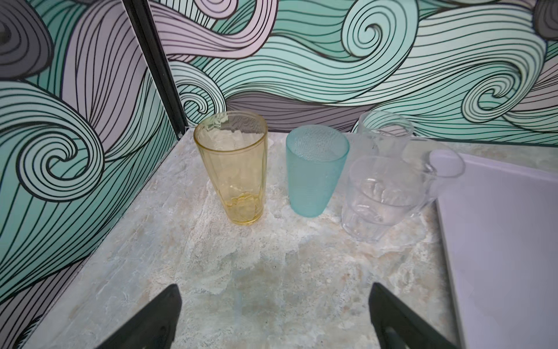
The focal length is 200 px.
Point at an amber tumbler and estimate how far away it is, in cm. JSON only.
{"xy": [234, 169], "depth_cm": 21.4}
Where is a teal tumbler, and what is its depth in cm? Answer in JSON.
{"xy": [314, 172], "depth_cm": 23.4}
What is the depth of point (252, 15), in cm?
37.6
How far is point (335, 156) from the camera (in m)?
0.230
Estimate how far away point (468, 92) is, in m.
0.422
